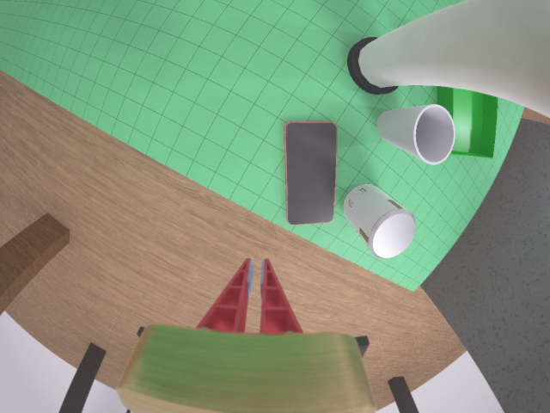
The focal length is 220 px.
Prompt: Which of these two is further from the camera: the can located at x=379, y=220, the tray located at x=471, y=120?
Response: the tray

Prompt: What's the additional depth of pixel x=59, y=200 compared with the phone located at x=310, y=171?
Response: 58.4 cm

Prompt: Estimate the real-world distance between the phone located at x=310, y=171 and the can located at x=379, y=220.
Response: 12.4 cm

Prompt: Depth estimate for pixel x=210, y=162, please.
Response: 31.7 cm

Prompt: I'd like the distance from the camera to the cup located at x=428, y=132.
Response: 25.2 cm

